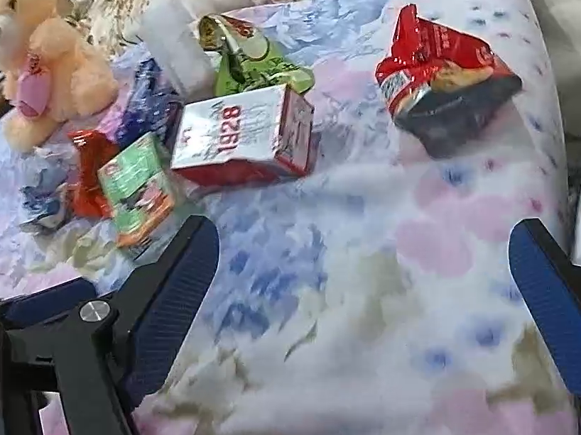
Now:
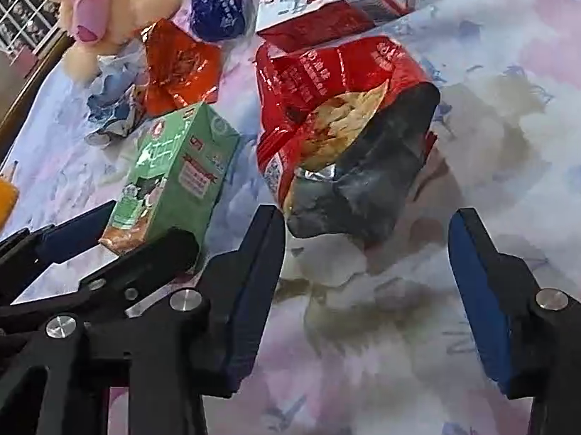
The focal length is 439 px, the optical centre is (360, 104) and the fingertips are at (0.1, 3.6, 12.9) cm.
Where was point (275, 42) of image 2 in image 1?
[190, 177]
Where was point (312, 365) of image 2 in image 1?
out of view
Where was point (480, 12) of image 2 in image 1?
[366, 189]
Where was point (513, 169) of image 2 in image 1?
[369, 343]
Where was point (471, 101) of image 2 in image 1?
[346, 274]
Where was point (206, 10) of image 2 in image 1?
[136, 122]
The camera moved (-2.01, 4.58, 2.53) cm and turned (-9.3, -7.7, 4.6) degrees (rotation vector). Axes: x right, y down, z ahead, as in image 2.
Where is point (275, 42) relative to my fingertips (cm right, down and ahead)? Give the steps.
Same point in image 1: (190, 177)
Lens distortion: too large to triangulate
Depth by eye ~ 24.5 cm
Right of the camera = (x - centre x) * depth / focal length = (275 - 360) * 24.5 / 439 = -4.7 cm
Down from the camera = (y - centre y) * depth / focal length = (42 - 104) * 24.5 / 439 = -3.5 cm
From the fingertips = (right, down, depth) - fingertips = (-4.7, -3.5, 24.5) - (0.1, 3.6, 12.9) = (-4.8, -7.1, 11.6) cm
Between the fingers? no
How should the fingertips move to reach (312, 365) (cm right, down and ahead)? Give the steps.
Same point in image 1: out of view, so can't triangulate
Depth by eye ~ 12.8 cm
Right of the camera ~ -1.6 cm
Down from the camera ~ 8.8 cm
From the fingertips = (right, down, depth) - fingertips = (-1.6, 8.8, 12.8) - (0.1, 3.6, 12.9) = (-1.7, 5.2, -0.1) cm
Between the fingers? no
